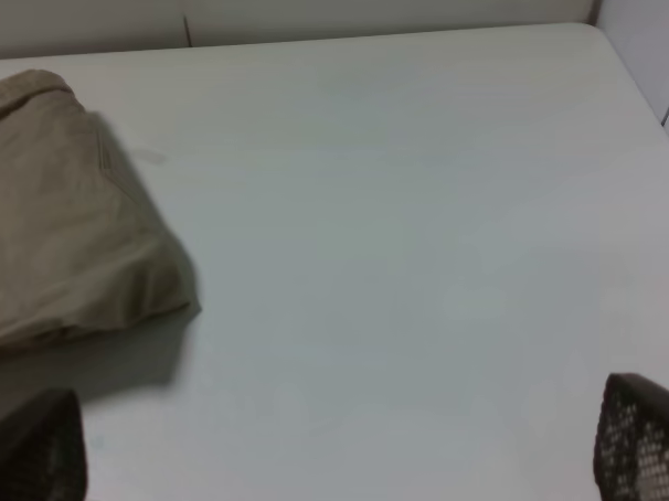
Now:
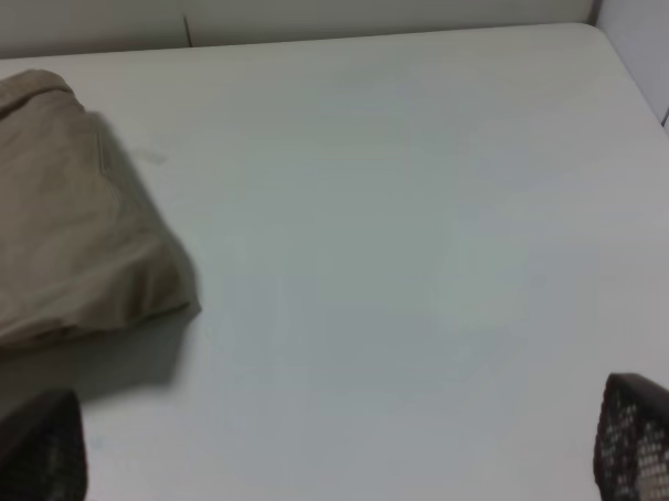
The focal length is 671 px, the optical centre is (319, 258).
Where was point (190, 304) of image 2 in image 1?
[190, 304]
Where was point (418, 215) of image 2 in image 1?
[419, 215]
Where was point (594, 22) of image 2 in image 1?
[594, 22]
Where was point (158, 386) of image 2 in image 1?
[159, 387]
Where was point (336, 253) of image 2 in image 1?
[336, 253]
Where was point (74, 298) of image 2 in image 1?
[74, 298]
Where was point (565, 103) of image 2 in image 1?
[566, 102]
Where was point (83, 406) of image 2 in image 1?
[83, 406]
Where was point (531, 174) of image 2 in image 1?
[532, 174]
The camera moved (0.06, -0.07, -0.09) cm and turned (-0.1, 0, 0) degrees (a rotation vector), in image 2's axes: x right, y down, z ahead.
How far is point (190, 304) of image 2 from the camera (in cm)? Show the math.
In image 1: (190, 304)
Lens distortion: small
With the camera's turn undone = (190, 304) rotated by (0.1, 0, 0) degrees = (190, 303)
Disparity in y = 303 - 304 = -1 px, too small to triangulate
Depth by eye ≈ 47.1 cm
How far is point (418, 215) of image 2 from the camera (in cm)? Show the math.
In image 1: (419, 215)
Lens distortion: small
With the camera's turn undone = (419, 215) rotated by (0.1, 0, 0) degrees = (419, 214)
Disparity in x = 419 - 418 = 1 px, too small to triangulate
Depth by eye ≈ 52.0 cm
